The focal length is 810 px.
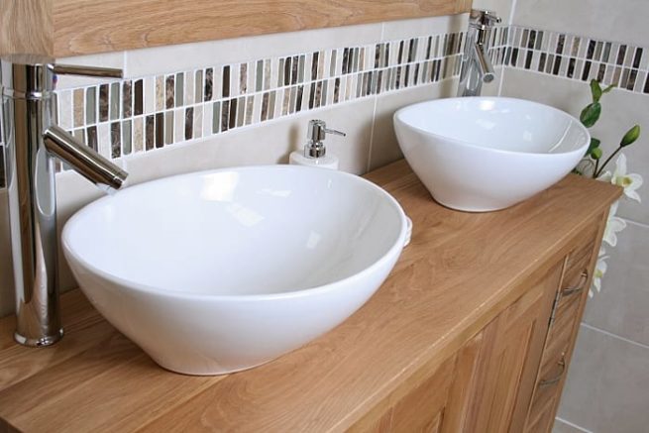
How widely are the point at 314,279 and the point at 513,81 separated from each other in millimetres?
1240

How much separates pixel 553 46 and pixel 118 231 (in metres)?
1.41

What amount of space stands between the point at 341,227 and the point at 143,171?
29 centimetres

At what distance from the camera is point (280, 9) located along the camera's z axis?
127 centimetres

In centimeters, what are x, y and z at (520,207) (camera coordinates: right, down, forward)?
(38, -2, 158)

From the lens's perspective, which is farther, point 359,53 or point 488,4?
point 488,4

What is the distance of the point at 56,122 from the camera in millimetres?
990

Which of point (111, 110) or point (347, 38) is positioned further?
point (347, 38)

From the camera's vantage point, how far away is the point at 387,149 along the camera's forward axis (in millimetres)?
1717

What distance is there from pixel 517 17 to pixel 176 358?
1509mm

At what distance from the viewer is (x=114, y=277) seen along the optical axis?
0.80 meters

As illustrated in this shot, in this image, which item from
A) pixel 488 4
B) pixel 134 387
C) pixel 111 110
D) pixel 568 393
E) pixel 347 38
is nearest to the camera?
pixel 134 387

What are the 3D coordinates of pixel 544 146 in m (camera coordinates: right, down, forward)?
(0.46, -0.15, 1.70)

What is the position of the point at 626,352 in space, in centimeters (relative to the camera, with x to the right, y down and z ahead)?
(82, 37, 219)

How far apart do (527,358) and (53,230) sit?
3.24ft

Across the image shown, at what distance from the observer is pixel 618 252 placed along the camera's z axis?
6.92ft

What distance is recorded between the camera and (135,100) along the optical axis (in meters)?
1.10

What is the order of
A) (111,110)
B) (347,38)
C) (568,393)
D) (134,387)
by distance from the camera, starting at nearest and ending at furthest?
(134,387) < (111,110) < (347,38) < (568,393)

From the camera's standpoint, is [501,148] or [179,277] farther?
[501,148]

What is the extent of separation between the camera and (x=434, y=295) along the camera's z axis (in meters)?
1.19

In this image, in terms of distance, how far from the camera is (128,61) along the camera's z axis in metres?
1.07

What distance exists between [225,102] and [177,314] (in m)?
0.53

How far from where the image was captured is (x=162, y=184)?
109 cm
